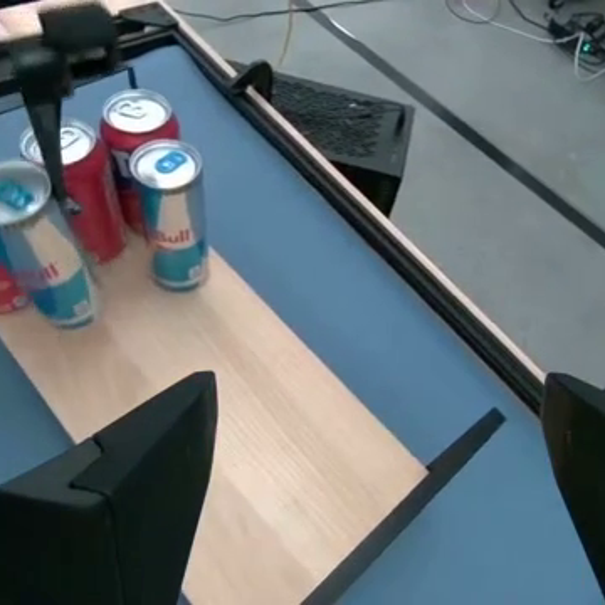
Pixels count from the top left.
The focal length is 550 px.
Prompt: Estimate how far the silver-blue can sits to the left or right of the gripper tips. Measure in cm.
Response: Left 13.8 cm.

